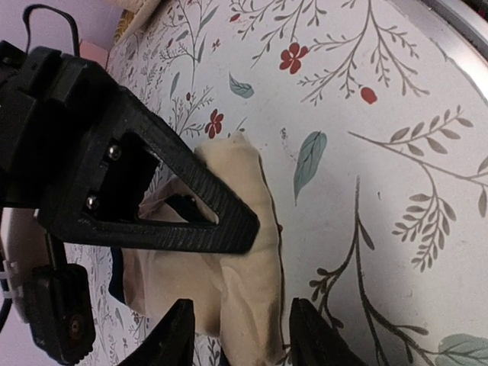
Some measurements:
Question: sideways and vertical correction to aim the gripper at the beige cloth at (234, 290), in cm? Just the number. Count right and down as positive.
Answer: [-0.3, -0.1]

Question: From the tips of the fingers, how far forward along the approach axis is the beige cloth at (234, 290), in cm? Just the number.
Answer: 1.0

